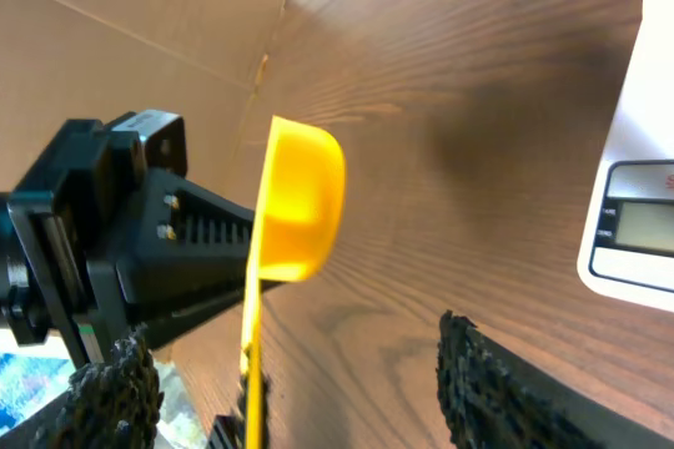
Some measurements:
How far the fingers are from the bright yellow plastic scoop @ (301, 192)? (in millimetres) About 68 millimetres.
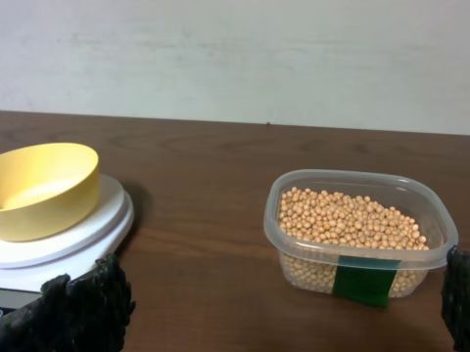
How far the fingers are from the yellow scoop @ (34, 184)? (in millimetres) About 353 millimetres.
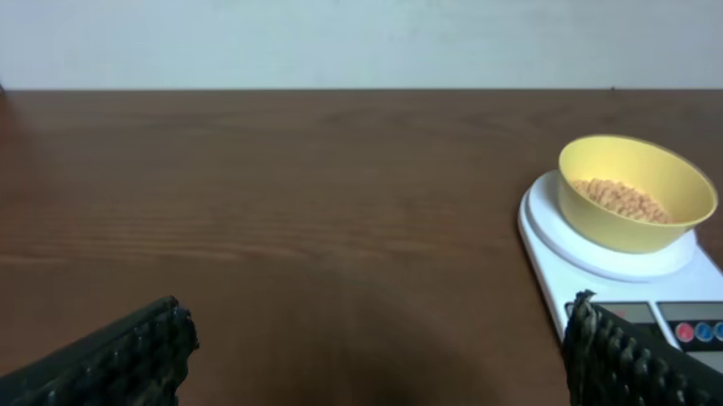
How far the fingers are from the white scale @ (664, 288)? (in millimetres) About 320 millimetres.
